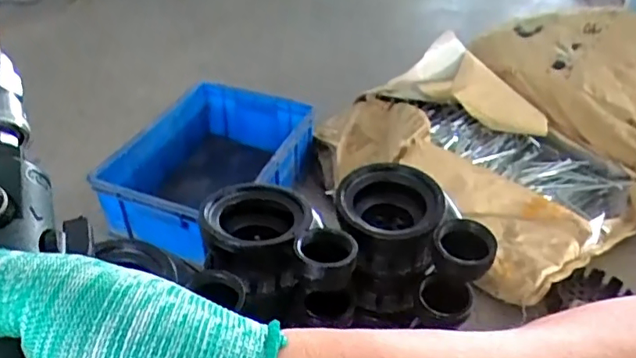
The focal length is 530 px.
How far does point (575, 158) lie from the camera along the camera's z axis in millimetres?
1092

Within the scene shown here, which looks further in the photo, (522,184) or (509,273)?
(522,184)

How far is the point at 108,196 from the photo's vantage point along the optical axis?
919 mm

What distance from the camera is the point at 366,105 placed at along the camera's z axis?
46.63 inches

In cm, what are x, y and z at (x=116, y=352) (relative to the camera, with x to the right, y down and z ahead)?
(-5.7, 4.9, 15.0)

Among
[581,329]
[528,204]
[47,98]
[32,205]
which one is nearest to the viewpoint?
[32,205]

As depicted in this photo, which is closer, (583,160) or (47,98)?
(583,160)

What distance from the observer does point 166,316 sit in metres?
0.162

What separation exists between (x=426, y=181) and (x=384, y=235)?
111mm

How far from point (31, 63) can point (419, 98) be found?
985 millimetres

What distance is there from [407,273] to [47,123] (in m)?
1.088

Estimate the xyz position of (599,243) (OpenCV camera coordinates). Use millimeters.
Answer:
(500, 114, 948)

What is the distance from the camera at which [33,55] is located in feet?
4.518

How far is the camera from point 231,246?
64.4 centimetres

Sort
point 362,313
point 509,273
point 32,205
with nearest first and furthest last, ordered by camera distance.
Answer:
point 32,205, point 362,313, point 509,273

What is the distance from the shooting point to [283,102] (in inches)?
44.74

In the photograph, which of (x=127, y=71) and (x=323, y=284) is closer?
(x=323, y=284)

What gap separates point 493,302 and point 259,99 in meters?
0.616

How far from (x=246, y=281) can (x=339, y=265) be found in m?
0.135

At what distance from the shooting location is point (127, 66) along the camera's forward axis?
1460 mm

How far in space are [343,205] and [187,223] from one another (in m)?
0.319

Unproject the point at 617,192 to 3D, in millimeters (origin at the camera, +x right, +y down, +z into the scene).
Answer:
(606, 28, 1079)

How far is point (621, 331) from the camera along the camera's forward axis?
22.1cm
